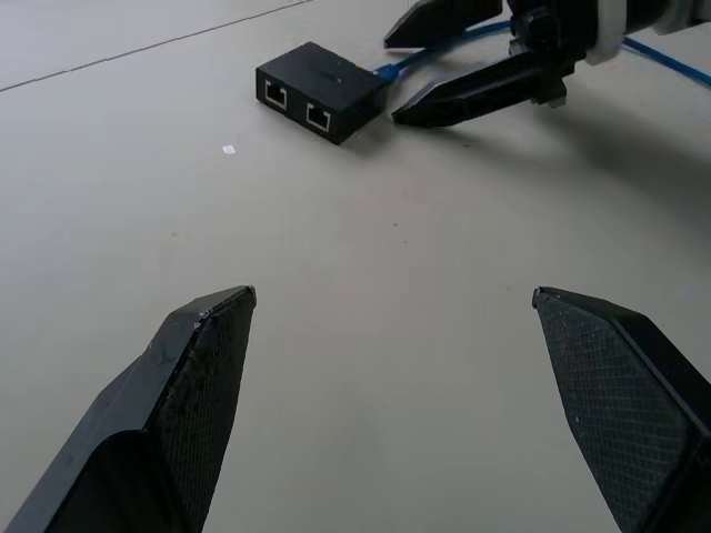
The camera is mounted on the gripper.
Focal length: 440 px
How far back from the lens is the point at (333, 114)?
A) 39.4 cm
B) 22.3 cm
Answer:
B)
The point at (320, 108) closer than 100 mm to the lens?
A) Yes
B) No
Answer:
B)
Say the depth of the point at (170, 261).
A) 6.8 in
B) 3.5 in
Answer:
A)
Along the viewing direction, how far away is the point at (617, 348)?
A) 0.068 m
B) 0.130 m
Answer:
A)
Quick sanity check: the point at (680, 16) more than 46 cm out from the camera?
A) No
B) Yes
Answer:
A)
